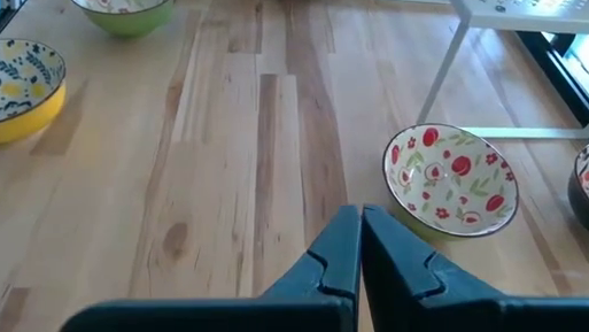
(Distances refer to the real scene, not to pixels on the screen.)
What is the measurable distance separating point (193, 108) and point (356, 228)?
14.45 inches

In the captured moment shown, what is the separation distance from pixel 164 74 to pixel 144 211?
0.189 metres

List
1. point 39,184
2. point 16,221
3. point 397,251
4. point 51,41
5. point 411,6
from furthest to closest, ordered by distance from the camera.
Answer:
point 411,6 > point 51,41 > point 39,184 > point 16,221 > point 397,251

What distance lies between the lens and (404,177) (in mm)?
361

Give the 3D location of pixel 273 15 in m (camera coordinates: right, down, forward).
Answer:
(-0.029, -0.222, 0.549)

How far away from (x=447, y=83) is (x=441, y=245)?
0.244 m

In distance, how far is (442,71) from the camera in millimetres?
351

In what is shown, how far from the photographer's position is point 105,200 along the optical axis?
1.136ft

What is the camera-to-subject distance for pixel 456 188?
358mm

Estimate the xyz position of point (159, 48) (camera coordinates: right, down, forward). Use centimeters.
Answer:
(-17.0, -14.8, 48.2)

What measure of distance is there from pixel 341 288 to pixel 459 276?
21 millimetres

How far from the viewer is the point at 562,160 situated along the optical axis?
407 mm

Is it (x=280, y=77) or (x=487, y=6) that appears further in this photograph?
(x=280, y=77)

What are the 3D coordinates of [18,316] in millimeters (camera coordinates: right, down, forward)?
(-196, 108, 286)

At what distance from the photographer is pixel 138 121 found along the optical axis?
0.407 m

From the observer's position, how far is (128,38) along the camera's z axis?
491 millimetres

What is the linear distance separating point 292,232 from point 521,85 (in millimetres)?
392

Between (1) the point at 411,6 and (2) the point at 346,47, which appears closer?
(2) the point at 346,47

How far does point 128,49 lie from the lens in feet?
1.568

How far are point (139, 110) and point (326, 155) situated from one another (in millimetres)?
208

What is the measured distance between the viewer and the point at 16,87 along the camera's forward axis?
15.82 inches

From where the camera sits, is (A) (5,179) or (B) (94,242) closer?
(B) (94,242)

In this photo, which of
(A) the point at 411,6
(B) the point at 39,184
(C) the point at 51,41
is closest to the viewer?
(B) the point at 39,184
